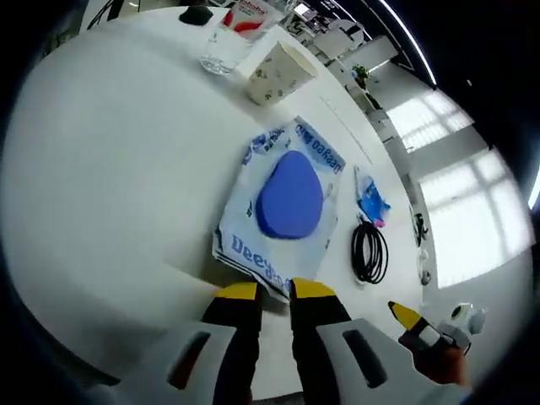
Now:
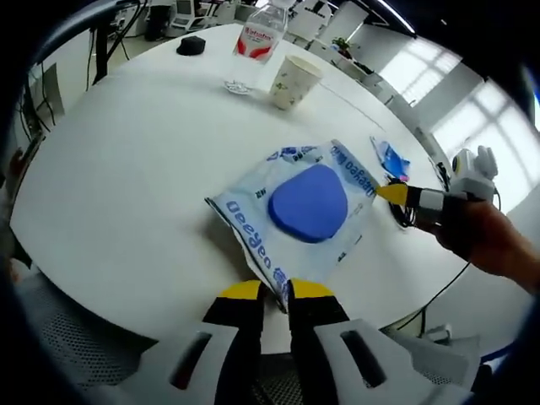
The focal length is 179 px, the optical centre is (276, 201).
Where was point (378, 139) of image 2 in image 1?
[362, 172]
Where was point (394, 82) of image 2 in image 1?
[398, 124]
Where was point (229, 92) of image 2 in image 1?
[202, 68]
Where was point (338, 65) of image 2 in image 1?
[351, 92]
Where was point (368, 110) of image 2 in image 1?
[362, 139]
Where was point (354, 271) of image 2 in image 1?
[274, 329]
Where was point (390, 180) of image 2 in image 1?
[362, 222]
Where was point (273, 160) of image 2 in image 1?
moved
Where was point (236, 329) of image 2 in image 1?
on the gripper
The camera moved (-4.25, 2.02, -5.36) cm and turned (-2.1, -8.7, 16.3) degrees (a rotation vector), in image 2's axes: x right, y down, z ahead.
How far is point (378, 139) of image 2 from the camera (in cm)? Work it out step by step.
Match in image 1: (362, 172)
Lens distortion: too large to triangulate
Estimated depth: about 42.9 cm
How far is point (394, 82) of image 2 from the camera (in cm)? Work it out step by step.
Match in image 1: (398, 124)
Lens distortion: too large to triangulate
Estimated depth: about 273.3 cm
